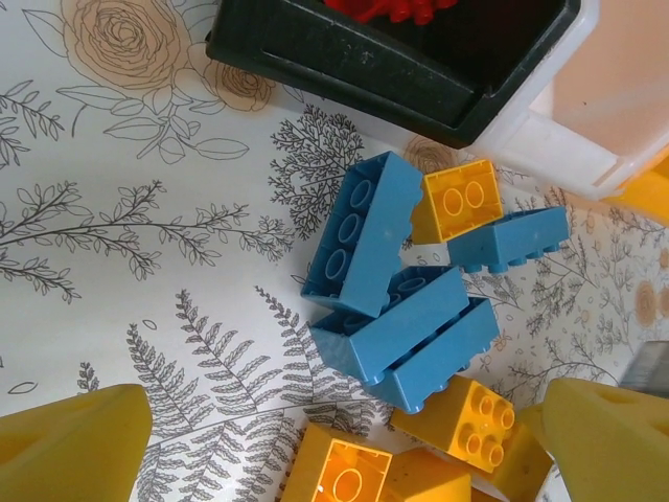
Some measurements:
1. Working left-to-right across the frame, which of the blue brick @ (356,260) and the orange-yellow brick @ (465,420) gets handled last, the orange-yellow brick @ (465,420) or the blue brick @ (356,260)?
The orange-yellow brick.
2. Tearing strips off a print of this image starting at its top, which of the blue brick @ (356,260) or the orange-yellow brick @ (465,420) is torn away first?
The blue brick.
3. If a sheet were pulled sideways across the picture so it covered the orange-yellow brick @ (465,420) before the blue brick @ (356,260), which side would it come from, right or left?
Right.
